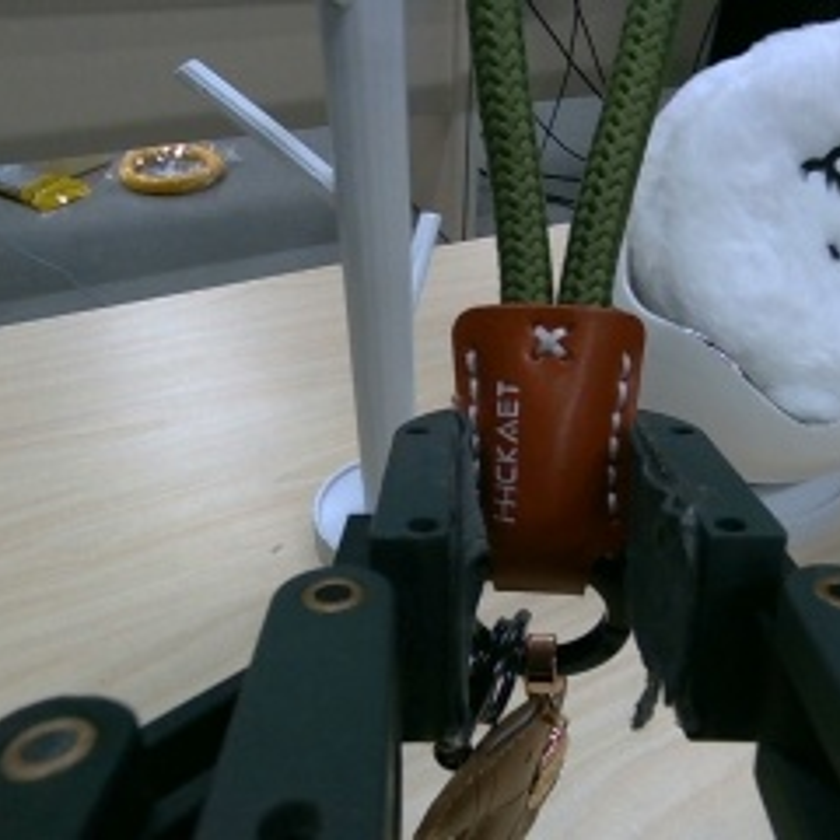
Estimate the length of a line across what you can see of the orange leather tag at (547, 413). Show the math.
True size ≈ 3.8 cm
Edge pixels: (547, 306), (547, 589)
Size in pixels = 589 - 306 = 283 px
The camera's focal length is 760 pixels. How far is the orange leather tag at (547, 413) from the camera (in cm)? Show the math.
Depth = focal length · true size / size in pixels = 760 · 3.8 / 283 = 10.2 cm
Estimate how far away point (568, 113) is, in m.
1.92
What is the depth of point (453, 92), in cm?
152.9
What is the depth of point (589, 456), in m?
0.10
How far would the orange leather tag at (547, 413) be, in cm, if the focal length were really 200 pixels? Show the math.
Depth = focal length · true size / size in pixels = 200 · 3.8 / 283 = 2.7 cm
